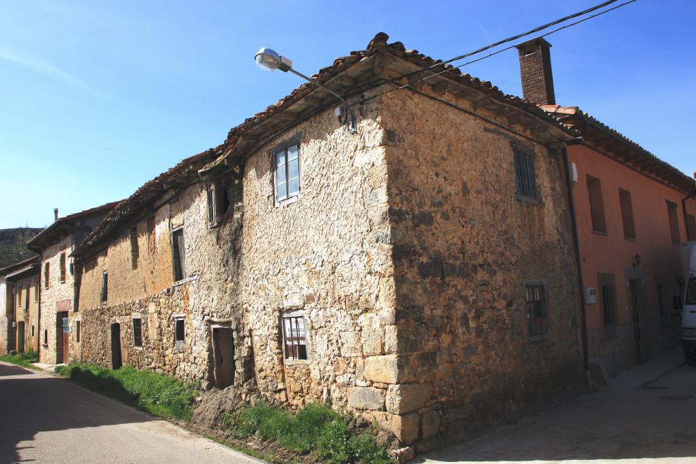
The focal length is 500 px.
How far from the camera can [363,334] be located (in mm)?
6663

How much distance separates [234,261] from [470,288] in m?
4.62

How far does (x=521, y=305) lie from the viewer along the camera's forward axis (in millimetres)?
8673

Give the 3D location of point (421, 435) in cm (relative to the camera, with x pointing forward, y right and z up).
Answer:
(629, 91, -255)

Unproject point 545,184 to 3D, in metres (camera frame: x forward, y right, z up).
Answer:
(10.18, 3.99, 0.96)

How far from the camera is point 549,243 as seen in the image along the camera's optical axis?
32.4 feet

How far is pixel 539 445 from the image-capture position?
6.56 metres

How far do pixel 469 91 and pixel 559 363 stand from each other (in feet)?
17.4

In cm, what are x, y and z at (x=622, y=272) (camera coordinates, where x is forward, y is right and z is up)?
(1263, 689, -102)

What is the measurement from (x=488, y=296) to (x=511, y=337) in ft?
3.01

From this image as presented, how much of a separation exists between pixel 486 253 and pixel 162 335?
8758mm

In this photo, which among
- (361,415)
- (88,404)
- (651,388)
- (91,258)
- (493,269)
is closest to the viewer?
(361,415)

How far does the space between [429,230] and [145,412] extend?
7714 millimetres

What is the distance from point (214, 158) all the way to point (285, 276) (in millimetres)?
3704

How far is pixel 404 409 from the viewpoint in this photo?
6105 mm

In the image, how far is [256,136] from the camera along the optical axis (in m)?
8.96

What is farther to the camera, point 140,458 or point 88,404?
point 88,404

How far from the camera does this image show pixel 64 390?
14311 millimetres

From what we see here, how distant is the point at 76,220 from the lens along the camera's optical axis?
21398 mm

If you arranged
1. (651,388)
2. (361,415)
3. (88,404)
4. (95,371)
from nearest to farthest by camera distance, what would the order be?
1. (361,415)
2. (651,388)
3. (88,404)
4. (95,371)

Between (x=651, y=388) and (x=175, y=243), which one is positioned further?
(x=175, y=243)

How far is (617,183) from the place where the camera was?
44.0ft

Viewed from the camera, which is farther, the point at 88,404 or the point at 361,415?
the point at 88,404
